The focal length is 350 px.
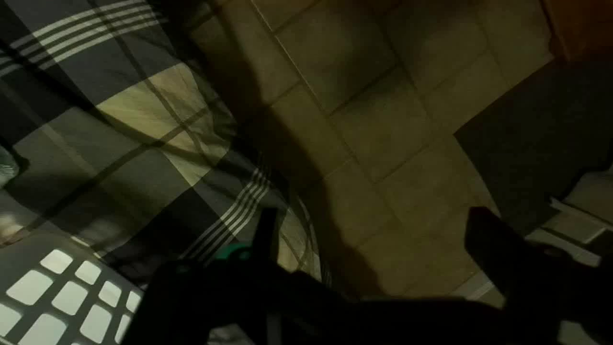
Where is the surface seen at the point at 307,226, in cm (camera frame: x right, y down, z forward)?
(-0.4, 10.2, 69.8)

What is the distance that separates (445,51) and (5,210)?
47.83 inches

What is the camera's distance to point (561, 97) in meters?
1.350

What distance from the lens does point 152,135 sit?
1.482ft

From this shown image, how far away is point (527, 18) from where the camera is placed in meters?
1.219

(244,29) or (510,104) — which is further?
(510,104)

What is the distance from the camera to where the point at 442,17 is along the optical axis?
1.151 metres

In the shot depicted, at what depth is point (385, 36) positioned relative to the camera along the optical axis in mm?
1126

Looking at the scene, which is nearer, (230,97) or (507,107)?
(230,97)

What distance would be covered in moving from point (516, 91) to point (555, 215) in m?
0.601

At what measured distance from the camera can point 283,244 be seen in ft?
1.999

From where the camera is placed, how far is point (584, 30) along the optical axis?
1.236m

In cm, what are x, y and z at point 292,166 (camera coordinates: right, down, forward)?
(-5.8, -2.8, 118.3)

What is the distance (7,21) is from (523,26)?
1406 mm

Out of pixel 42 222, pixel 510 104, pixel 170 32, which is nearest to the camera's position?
pixel 42 222

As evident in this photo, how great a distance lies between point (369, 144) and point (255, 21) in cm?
54.0

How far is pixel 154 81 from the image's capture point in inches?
18.44

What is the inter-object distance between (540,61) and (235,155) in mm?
1249

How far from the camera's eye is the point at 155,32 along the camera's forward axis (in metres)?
0.482

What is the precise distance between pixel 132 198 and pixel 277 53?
76.2 centimetres

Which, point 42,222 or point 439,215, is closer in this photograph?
point 42,222

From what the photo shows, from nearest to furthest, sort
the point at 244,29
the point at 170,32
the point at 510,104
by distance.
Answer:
the point at 170,32
the point at 244,29
the point at 510,104

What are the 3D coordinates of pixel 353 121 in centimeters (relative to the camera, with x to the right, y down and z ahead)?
(14.7, -18.0, 118.6)
